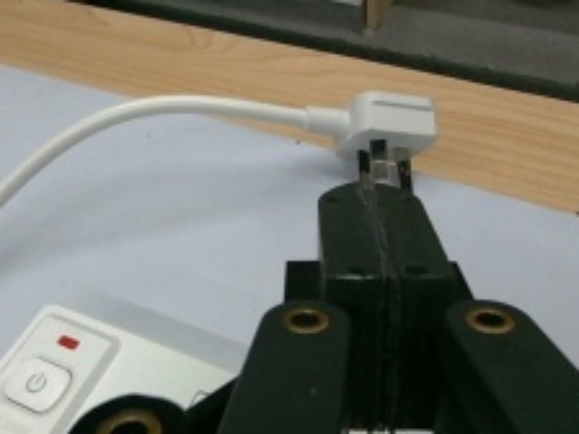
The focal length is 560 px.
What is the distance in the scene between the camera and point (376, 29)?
143.3 centimetres

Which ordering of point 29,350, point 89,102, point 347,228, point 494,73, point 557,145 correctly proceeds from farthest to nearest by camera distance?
point 494,73 > point 89,102 > point 557,145 > point 29,350 > point 347,228

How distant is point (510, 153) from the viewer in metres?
0.270

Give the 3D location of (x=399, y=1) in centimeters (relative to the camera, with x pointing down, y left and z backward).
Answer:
(-59.6, -30.4, -151.0)

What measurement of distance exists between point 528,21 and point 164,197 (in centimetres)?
142.3

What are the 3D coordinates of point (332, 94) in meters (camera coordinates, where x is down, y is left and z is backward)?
(-0.069, -0.024, -0.312)

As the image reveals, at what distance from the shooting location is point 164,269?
0.715 feet

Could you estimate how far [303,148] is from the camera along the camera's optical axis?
254 mm

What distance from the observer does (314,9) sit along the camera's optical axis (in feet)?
4.720

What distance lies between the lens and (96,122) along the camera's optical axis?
20.8 centimetres

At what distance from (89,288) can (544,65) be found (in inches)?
51.59

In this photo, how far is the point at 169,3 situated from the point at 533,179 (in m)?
1.482

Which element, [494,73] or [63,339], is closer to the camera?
[63,339]

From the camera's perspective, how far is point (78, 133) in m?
0.209

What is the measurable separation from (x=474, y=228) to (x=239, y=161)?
0.106 metres

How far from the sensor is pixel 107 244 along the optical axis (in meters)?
0.230

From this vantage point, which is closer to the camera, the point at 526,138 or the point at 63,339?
the point at 63,339

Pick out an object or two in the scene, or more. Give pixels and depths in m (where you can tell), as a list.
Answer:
- cable (1, 195)
- white plug (389, 127): 0.214 m
- power strip (47, 399): 0.161 m
